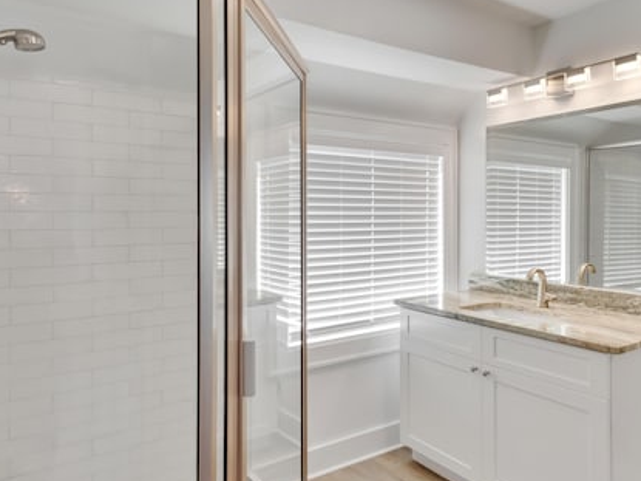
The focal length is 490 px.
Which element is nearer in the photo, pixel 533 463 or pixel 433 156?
pixel 533 463

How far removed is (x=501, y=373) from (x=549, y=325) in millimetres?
296

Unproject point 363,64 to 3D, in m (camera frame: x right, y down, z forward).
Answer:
(0.21, -0.86, 2.46)

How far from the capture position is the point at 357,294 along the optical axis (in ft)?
9.48

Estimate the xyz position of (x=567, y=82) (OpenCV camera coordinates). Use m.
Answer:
(1.24, -0.79, 2.57)

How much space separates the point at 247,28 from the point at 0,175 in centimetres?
107

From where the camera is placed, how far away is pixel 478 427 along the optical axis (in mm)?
2293

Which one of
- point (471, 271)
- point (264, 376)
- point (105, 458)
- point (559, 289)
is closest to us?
point (264, 376)

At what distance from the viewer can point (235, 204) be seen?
50.0 inches

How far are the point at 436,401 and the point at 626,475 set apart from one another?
865mm

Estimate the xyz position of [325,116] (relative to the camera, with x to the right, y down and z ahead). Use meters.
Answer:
(0.02, -0.67, 2.71)

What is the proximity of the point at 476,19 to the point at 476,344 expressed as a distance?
1.59 metres

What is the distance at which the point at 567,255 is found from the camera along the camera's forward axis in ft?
8.80

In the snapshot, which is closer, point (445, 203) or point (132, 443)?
point (132, 443)

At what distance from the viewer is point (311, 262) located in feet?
8.89

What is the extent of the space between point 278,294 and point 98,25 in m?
1.21

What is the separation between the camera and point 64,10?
5.76ft

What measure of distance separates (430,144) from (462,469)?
186 centimetres

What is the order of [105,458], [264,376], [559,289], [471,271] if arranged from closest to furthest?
[264,376] → [105,458] → [559,289] → [471,271]

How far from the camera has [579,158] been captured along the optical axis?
8.69ft

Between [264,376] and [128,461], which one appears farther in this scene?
[128,461]

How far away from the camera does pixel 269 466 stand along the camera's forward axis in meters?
1.55

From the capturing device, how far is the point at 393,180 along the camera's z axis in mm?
3008
